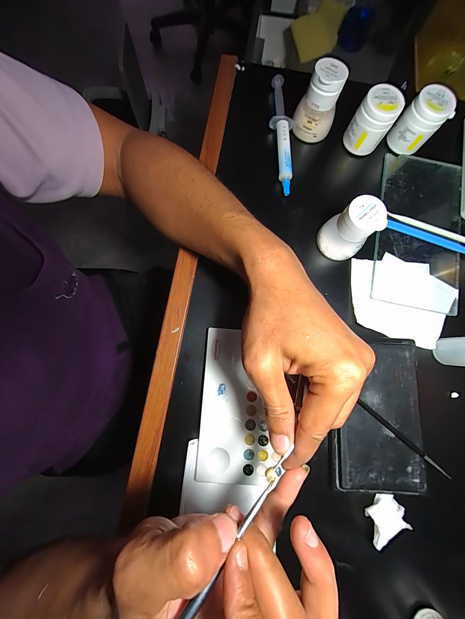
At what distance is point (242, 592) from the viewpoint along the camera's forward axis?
10.3 cm

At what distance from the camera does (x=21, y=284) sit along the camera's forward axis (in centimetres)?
21.9

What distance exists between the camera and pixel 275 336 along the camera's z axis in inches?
5.77

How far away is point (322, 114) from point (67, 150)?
0.906 feet

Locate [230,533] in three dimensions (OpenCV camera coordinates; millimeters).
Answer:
(-1, 117, 120)

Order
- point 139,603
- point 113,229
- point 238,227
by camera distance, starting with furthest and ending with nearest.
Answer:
1. point 113,229
2. point 238,227
3. point 139,603

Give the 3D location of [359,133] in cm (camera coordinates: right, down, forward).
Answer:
(15.0, -20.9, 27.2)

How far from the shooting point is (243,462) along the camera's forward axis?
8.97 inches

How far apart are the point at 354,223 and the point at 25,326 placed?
346 millimetres

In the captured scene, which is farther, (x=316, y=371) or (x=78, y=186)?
(x=78, y=186)

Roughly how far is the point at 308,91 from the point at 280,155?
6.7 cm

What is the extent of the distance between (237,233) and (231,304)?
4.53 inches

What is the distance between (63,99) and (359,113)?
0.30 meters

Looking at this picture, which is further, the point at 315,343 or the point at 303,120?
the point at 303,120

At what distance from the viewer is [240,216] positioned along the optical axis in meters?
0.18

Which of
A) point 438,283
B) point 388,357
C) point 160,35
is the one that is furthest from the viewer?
point 160,35

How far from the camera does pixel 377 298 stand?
267 mm

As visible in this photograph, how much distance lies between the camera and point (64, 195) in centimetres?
23.0

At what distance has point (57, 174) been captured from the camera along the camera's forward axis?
8.31 inches

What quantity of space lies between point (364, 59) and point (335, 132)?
20.61 inches

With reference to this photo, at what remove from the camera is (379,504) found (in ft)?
0.74

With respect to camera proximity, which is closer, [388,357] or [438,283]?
[388,357]

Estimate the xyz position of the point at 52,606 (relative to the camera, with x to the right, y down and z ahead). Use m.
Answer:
(-0.130, 0.215, 0.165)
